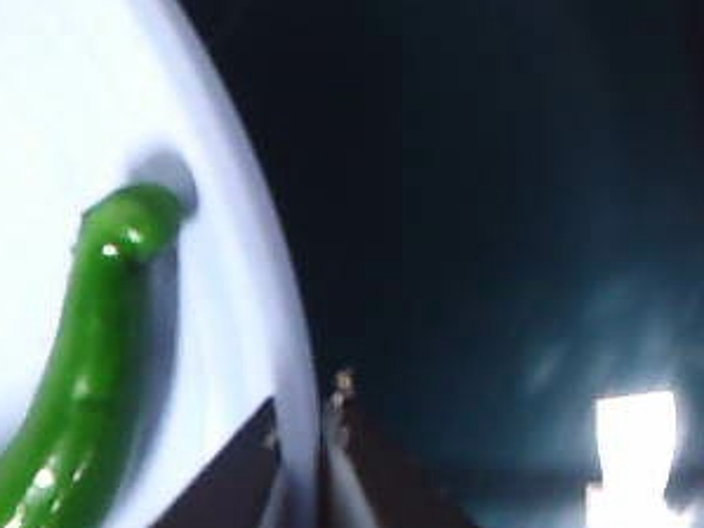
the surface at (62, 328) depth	153 mm
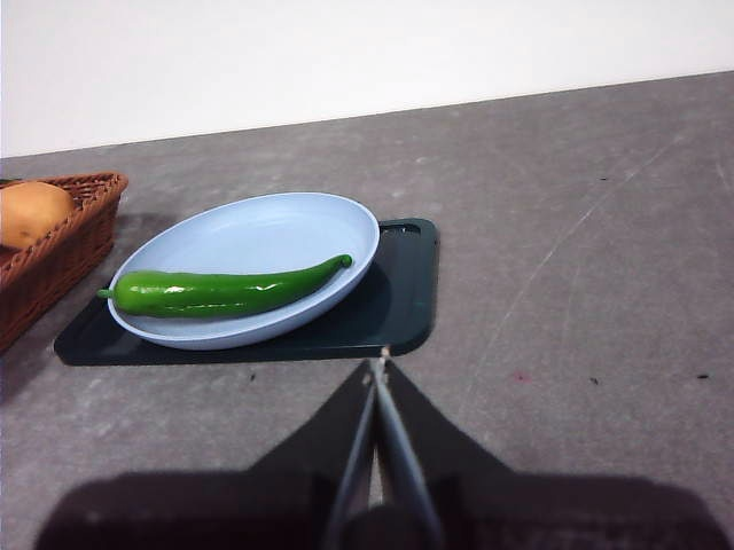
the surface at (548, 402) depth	268 mm
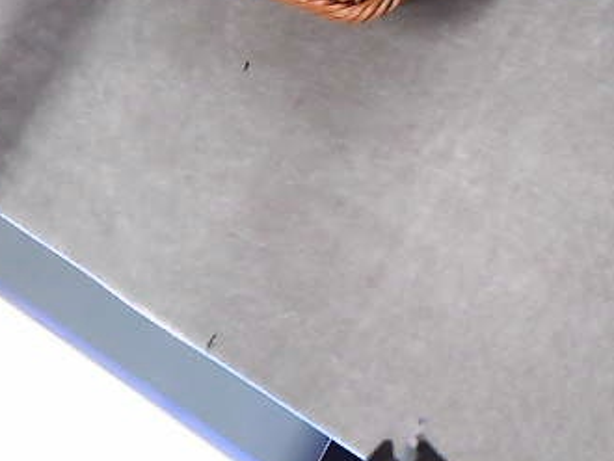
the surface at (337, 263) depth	442 mm
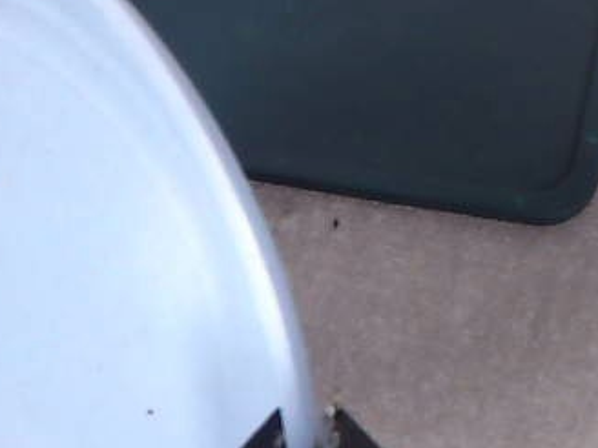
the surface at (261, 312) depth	121 mm
